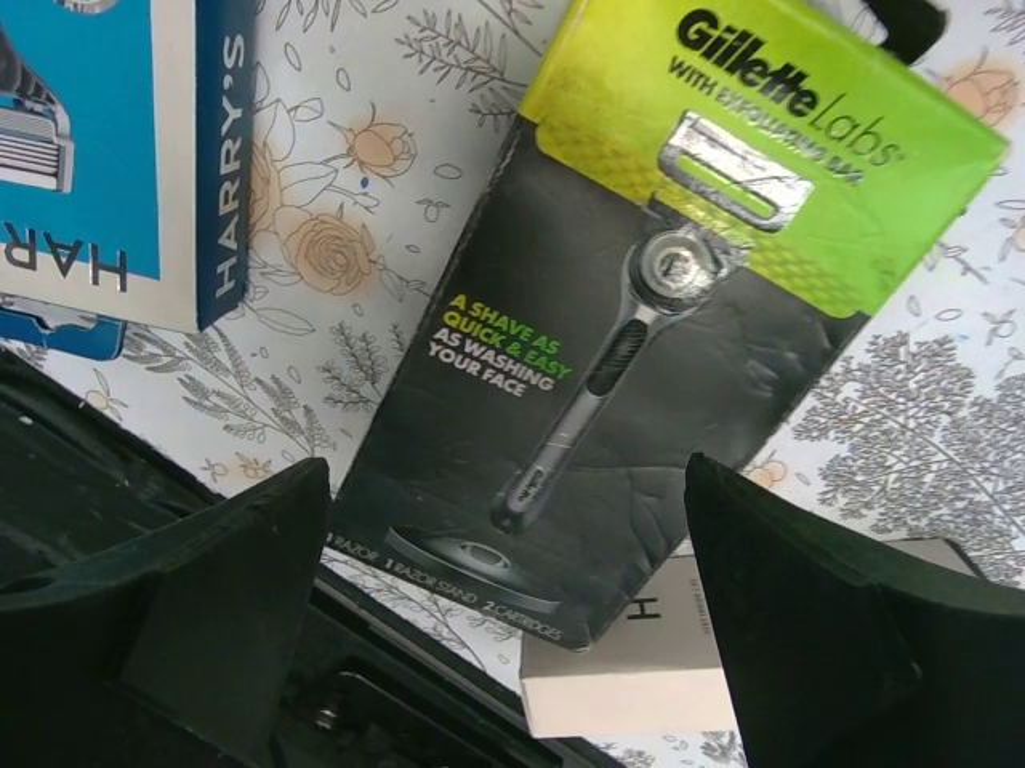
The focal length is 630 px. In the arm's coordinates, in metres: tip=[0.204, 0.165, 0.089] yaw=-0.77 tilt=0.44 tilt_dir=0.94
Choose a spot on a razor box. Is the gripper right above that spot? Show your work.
Razor box: at (125, 95)
Spot straight below the gripper: (514, 423)
Error right in the image ≈ -0.099 m
Error up in the image ≈ 0.082 m
Image right, in the arm's axes = (cos(yaw), sin(yaw)) = (cos(-0.77), sin(-0.77)) = (0.718, -0.696)
Image up, in the arm's axes = (-sin(yaw), cos(yaw)) = (0.696, 0.718)
Move = error right · image right + error up · image up = -0.099 · (0.718, -0.696) + 0.082 · (0.696, 0.718) = (-0.014, 0.128) m
Target = tip + move = (0.204, 0.165) + (-0.014, 0.128) = (0.190, 0.293) m
Length of the move = √((-0.014)² + 0.128²) = 0.129 m
Lined up (within 0.02 m)? 0.129 ≥ 0.02, so no
